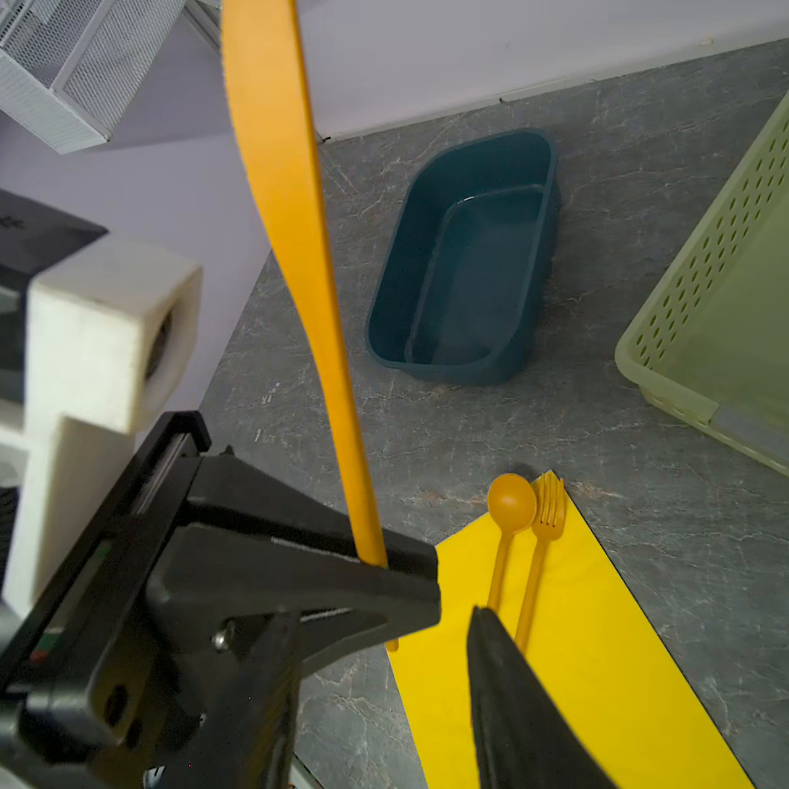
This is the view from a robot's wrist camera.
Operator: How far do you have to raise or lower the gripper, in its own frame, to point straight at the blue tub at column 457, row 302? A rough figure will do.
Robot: down: 0.06 metres
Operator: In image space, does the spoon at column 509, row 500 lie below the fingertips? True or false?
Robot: false
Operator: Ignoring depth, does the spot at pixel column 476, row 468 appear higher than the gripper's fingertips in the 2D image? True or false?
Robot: true
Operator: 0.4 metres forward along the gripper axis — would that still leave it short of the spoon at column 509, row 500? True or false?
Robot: false
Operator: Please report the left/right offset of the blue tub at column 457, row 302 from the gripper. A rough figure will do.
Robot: right: 0.09 metres
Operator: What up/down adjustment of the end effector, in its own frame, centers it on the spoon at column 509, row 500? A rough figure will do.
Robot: down: 0.15 metres
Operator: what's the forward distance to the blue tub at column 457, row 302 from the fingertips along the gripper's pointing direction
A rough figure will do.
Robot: 0.40 metres
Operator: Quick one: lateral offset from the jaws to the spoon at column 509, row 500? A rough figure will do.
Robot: right: 0.11 metres
